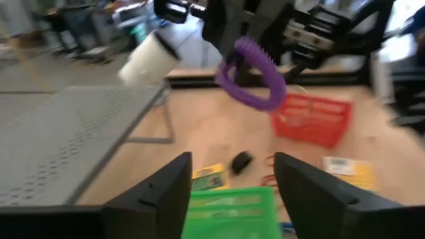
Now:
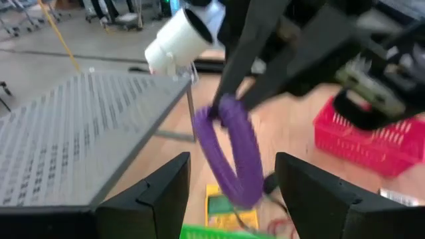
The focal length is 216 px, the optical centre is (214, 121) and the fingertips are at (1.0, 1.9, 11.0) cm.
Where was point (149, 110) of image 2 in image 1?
[126, 115]
